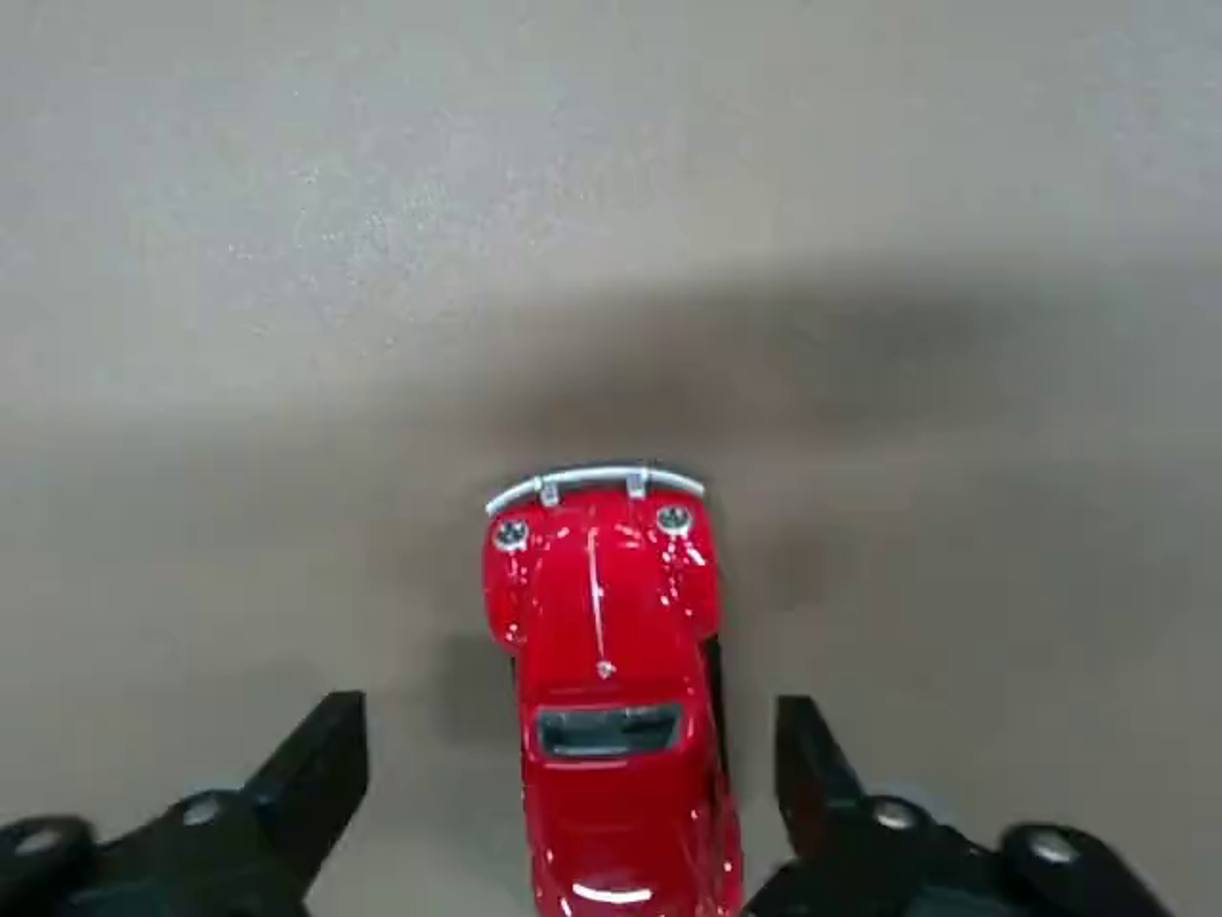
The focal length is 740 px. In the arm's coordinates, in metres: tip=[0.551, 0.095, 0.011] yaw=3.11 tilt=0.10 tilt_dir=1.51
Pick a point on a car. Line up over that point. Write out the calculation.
Car: pixel (600, 554)
Spot straight below the gripper: (575, 709)
Gap right in the picture ≈ 0.006 m
Gap up in the picture ≈ 0.038 m
Picture right, in the arm's axes = (cos(yaw), sin(yaw)) = (cos(3.11), sin(3.11)) = (-1.000, 0.032)
Picture up, in the arm's axes = (-sin(yaw), cos(yaw)) = (-0.032, -1.000)
Move = gap right · picture right + gap up · picture up = 0.006 · (-1.000, 0.032) + 0.038 · (-0.032, -1.000) = (-0.007, -0.038) m
New position = tip + move = (0.551, 0.095) + (-0.007, -0.038) = (0.544, 0.057) m
Length of the move = √((-0.007)² + (-0.038)²) = 0.039 m
Already lined up (within 0.02 m)? 0.039 ≥ 0.02, so no
